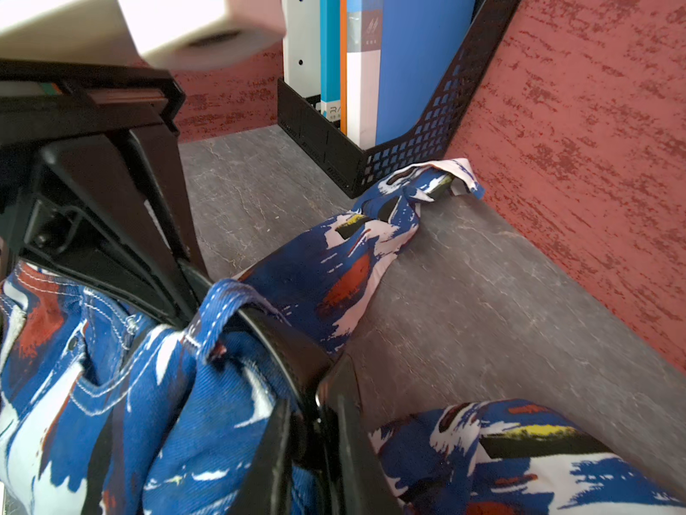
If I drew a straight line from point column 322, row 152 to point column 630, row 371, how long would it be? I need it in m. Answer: 0.522
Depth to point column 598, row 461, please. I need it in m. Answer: 0.284
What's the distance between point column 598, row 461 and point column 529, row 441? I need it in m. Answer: 0.053
